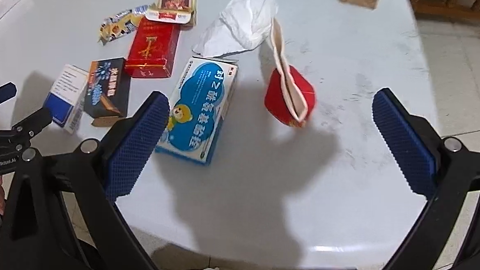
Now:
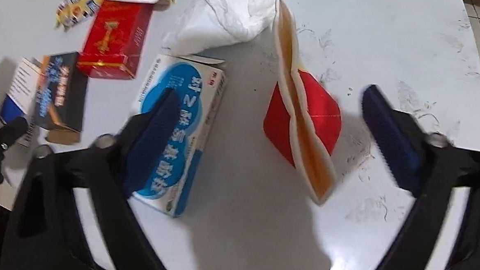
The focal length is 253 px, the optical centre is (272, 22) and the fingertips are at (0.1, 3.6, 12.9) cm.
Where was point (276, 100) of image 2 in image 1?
[272, 86]
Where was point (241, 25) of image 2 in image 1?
[247, 38]
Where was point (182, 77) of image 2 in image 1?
[209, 71]
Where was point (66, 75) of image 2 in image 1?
[115, 73]
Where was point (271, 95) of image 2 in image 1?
[268, 83]
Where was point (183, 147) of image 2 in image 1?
[212, 114]
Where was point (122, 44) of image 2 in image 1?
[162, 51]
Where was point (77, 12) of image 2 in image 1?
[116, 30]
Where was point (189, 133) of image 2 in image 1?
[216, 105]
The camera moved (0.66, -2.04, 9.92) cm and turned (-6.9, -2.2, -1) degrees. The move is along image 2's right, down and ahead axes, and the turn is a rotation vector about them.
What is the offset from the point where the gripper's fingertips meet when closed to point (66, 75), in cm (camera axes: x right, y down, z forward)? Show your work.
Match in image 1: (115, 73)
Lens distortion: too large to triangulate
Depth ≈ 16.3 cm
Right of the camera ≈ -18.1 cm
Down from the camera ≈ 4.6 cm
From the fingertips = (right, down, depth) − fingertips = (-18.1, 4.6, 16.3) − (0.1, 3.6, 12.9) = (-18.2, 1.0, 3.4) cm
Between the fingers? no
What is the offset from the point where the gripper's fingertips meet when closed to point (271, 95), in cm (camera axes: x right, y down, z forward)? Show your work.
Match in image 1: (268, 83)
Lens distortion: small
With the camera's turn undone = (268, 83) rotated by (6.9, 2.2, 1) degrees = (277, 52)
Disparity in y = 52 − 95 = -43 px
Pixels from centre = 52 − 22 = 30 px
Depth = (focal length × move down − pixels from centre × move ahead) / disparity = (253 × (-2.04) − 30 × 9.92) / (-43) = (-516.12 − 297.6) / (-43) = -813.72 / (-43) = 18.9 cm
Right of the camera = (x − centre x) × depth / focal length = (271 − 272) × 18.9 / 253 = -0.1 cm
Down from the camera = (y − centre y) × depth / focal length = (95 − 22) × 18.9 / 253 = 5.5 cm
From the fingertips = (right, down, depth) − fingertips = (-0.1, 5.5, 18.9) − (0.1, 3.6, 12.9) = (-0.2, 1.9, 6.0) cm
Between the fingers? no
